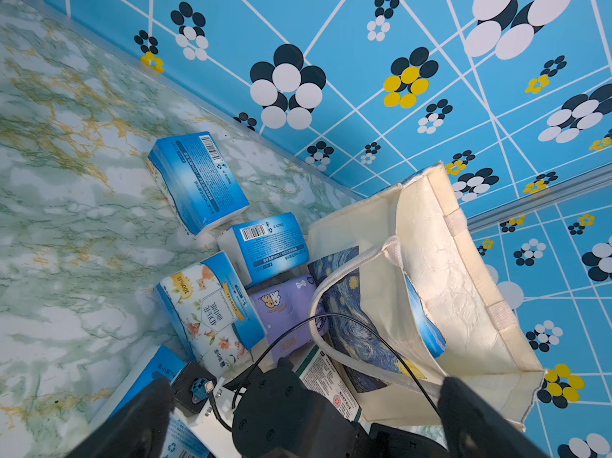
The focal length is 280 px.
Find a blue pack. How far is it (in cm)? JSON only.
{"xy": [188, 167], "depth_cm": 40.9}
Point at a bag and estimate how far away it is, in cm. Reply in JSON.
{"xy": [418, 221], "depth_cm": 47.2}
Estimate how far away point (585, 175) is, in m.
0.749
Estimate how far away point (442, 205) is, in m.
0.469
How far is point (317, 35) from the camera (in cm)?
47.4
